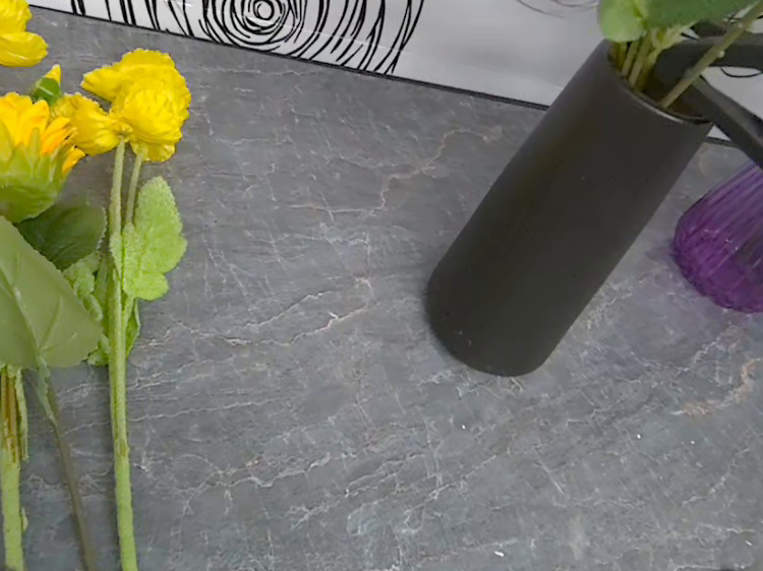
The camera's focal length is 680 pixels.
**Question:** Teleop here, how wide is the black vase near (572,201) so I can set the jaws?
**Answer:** About 82 mm.

